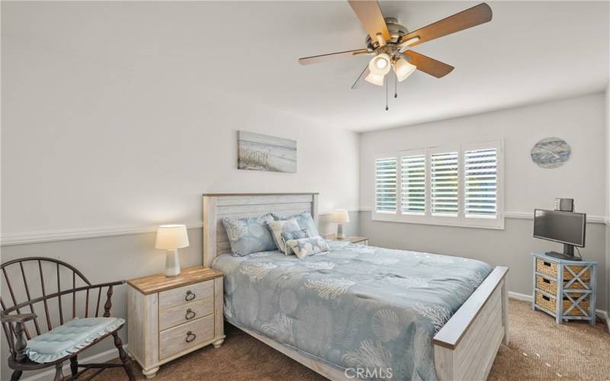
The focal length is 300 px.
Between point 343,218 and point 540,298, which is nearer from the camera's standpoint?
point 540,298

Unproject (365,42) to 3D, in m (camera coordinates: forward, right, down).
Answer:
(2.05, 0.42, -1.02)

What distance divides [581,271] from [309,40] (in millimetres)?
3454

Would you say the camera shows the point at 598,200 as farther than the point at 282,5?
Yes

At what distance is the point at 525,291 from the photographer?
3707 mm

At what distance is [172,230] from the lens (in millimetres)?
2514

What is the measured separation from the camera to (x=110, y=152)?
2498 mm

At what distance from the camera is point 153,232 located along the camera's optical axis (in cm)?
273

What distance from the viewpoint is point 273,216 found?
3.50m

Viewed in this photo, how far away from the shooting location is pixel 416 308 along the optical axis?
65.7 inches

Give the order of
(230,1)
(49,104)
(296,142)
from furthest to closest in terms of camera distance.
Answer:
(296,142), (49,104), (230,1)

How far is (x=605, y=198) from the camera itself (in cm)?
320

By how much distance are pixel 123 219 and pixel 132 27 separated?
4.95 feet

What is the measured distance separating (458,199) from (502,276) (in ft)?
6.07

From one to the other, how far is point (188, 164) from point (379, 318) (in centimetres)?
228

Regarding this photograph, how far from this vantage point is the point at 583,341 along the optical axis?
270 centimetres

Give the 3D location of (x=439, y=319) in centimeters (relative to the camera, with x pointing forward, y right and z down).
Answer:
(166, 75, 72)

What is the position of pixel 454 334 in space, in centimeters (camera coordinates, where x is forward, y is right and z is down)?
(152, 76, 73)

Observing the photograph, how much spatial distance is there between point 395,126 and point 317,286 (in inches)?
135

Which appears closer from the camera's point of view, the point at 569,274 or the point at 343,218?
the point at 569,274

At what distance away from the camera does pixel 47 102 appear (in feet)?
7.25

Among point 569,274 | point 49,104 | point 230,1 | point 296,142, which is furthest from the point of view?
point 296,142

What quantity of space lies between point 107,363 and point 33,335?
1.93ft
